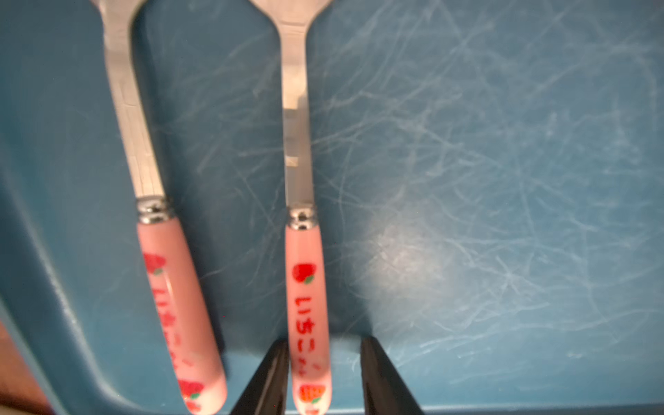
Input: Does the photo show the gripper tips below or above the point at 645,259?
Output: below
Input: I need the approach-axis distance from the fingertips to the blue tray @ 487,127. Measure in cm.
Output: about 1.0 centimeters
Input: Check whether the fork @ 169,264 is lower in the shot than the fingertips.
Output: no
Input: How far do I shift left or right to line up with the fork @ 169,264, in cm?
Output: 4.9 centimeters to the left
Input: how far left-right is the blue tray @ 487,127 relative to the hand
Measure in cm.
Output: 4.8 centimeters to the right
